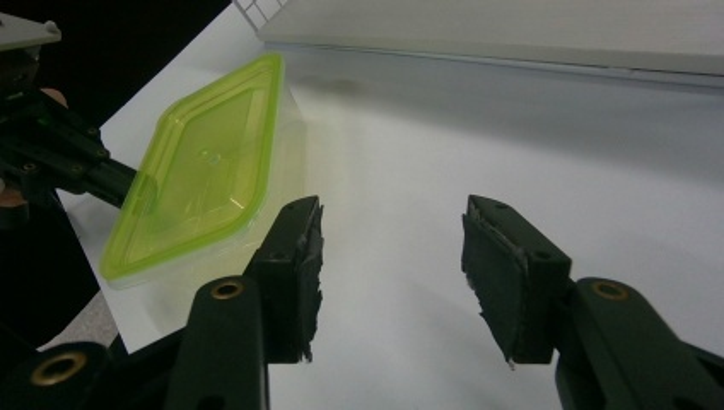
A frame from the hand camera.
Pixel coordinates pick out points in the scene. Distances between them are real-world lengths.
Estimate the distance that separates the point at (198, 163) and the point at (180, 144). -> About 3.9 cm
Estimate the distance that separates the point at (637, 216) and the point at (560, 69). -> About 9.1 cm
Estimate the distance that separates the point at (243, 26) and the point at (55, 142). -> About 28.6 cm
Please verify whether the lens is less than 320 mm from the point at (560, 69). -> Yes
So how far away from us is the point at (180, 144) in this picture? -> About 26.0 cm
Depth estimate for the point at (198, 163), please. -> About 23.5 cm
